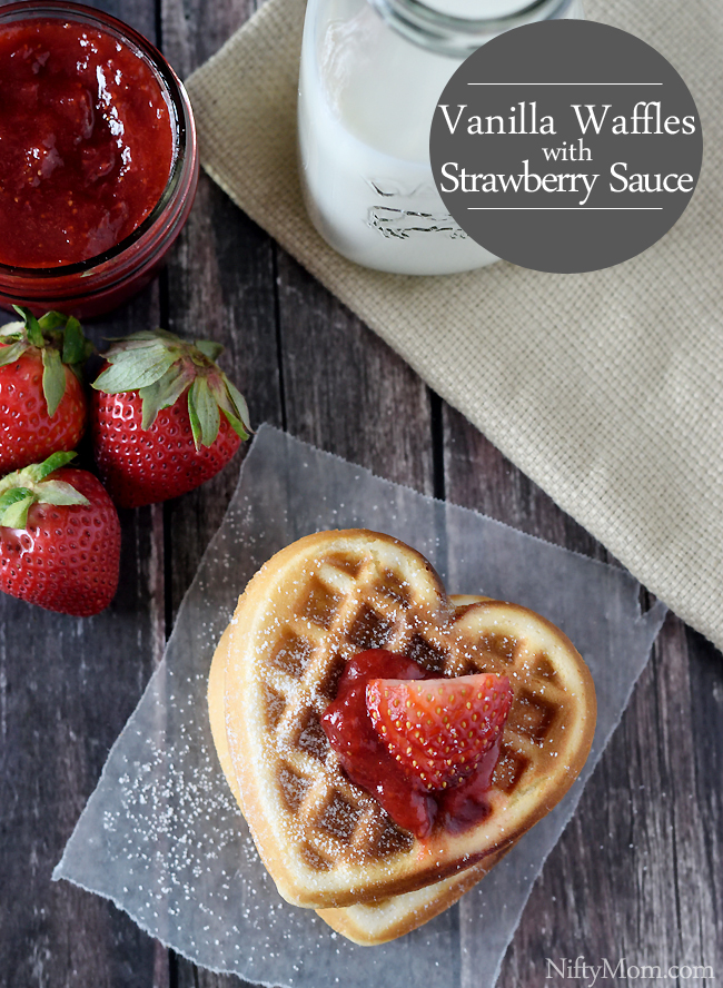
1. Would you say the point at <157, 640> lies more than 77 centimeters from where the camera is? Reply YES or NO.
NO
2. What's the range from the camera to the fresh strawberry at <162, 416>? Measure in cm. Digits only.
37.8
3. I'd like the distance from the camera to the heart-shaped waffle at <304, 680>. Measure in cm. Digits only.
37.8
